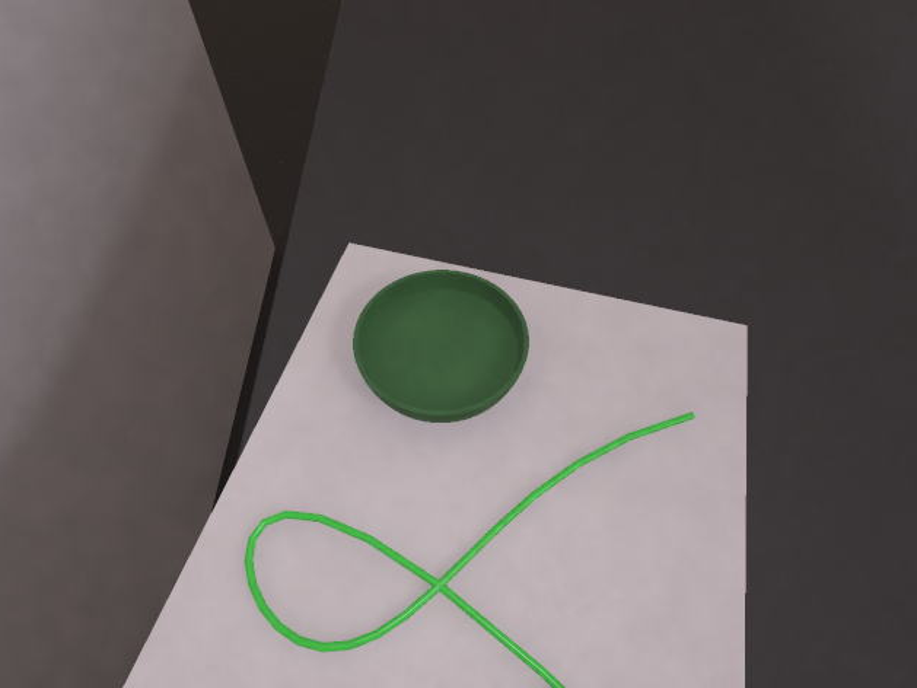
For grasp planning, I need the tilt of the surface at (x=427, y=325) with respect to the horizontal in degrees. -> 0
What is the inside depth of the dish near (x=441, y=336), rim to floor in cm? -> 1.2
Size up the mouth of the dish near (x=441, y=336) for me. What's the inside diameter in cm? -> 9.2
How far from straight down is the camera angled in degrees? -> 34
